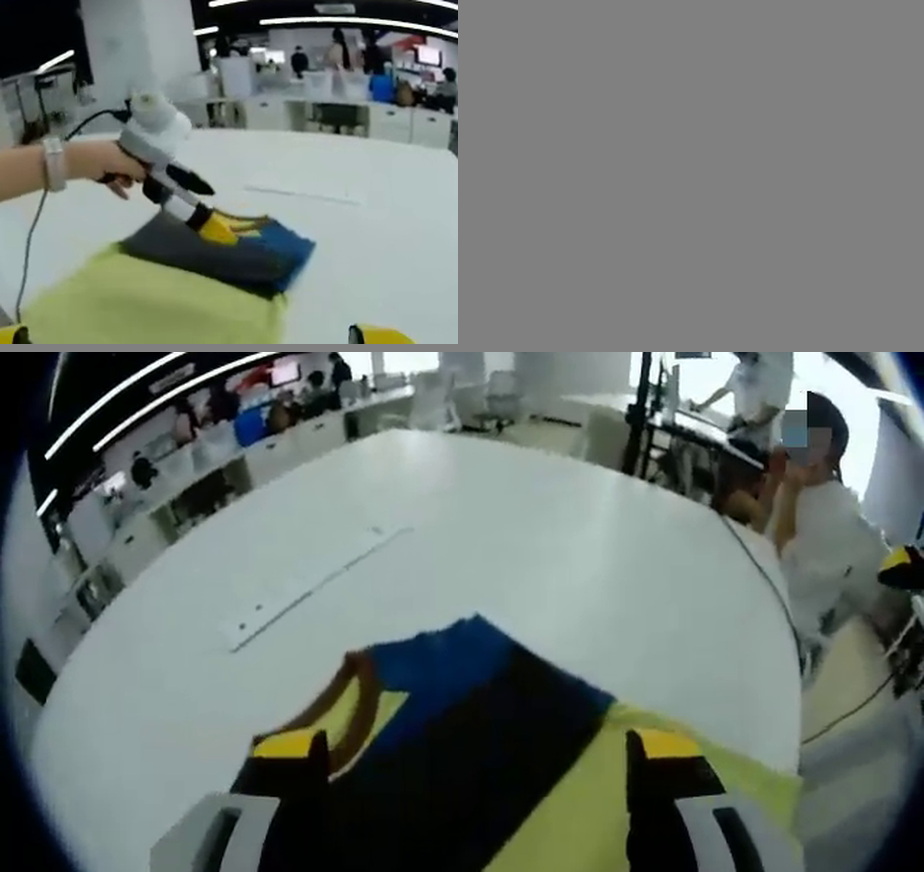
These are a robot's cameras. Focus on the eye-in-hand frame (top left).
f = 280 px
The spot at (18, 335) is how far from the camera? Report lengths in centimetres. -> 7 cm
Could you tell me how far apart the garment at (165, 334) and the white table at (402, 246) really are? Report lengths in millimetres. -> 427 mm
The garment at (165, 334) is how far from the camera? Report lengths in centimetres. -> 30 cm
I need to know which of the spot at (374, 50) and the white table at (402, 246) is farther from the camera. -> the spot at (374, 50)
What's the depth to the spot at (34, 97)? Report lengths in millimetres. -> 5014 mm
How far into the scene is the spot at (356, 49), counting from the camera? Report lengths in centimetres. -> 350 cm
